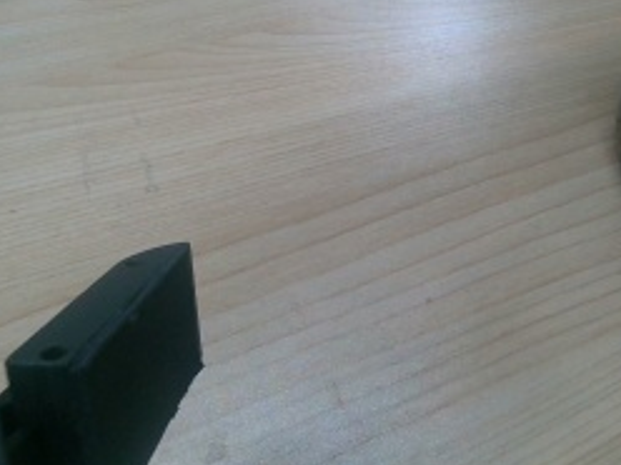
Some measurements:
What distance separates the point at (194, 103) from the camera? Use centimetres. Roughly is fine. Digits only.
22
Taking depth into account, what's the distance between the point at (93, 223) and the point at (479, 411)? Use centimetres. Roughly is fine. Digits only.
14
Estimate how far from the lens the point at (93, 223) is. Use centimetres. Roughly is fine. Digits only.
19
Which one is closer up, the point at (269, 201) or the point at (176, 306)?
point at (176, 306)
